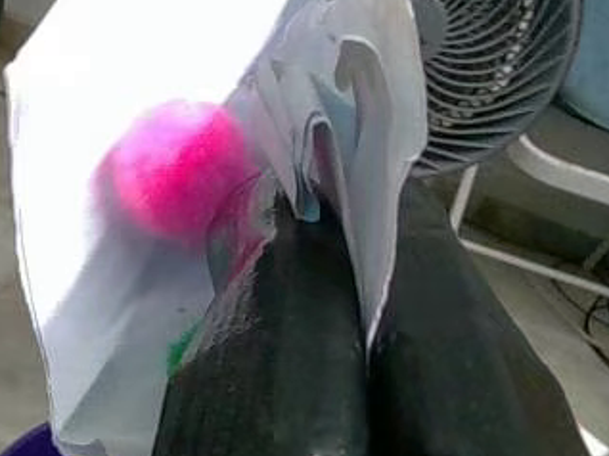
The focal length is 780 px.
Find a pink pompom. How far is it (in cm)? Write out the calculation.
Position in the image: (182, 158)
Edges: (136, 221), (223, 107)
Size in the image = sqrt((223 - 136)^2 + (221 - 107)^2) = 143 px
Actual size ≈ 2.2 cm
Distance from the camera = focal length * actual size / size in the image = 780 * 2.2 / 143 = 12.0 cm
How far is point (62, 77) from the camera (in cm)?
11.9
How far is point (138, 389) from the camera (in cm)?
11.0
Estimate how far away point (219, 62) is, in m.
0.125
